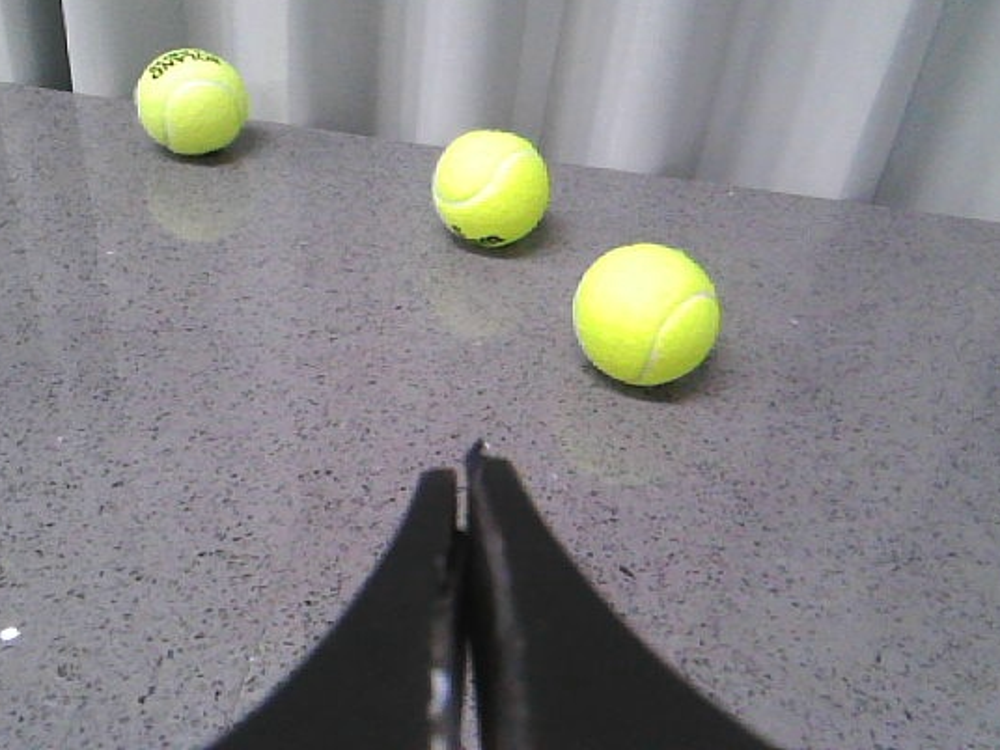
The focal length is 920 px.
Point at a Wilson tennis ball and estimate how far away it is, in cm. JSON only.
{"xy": [491, 176], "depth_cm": 50.4}
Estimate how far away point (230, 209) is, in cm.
54.9
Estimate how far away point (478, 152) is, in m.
0.509
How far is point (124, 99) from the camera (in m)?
0.672
